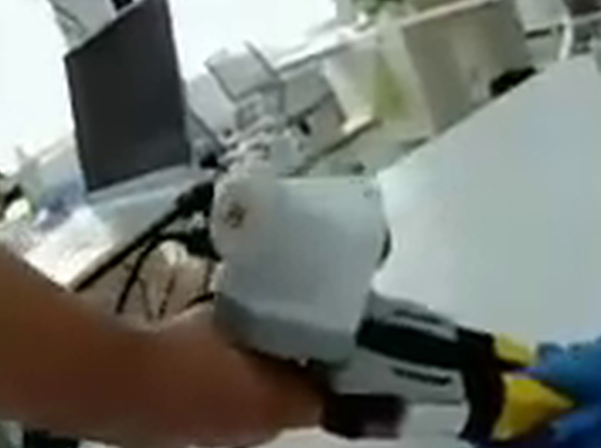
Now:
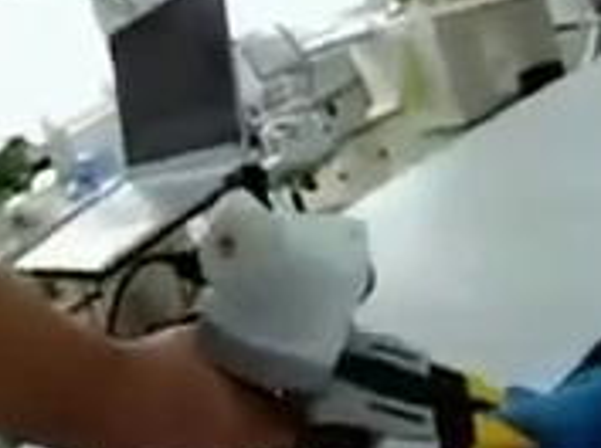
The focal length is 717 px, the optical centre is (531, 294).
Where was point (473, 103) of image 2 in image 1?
[447, 113]
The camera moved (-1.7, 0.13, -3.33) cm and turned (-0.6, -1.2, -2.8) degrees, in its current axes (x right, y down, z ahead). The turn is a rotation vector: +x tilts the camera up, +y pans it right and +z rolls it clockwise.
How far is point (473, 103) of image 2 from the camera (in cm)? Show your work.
Match in image 1: (447, 113)
Lens distortion: too large to triangulate
Depth ≈ 402.6 cm
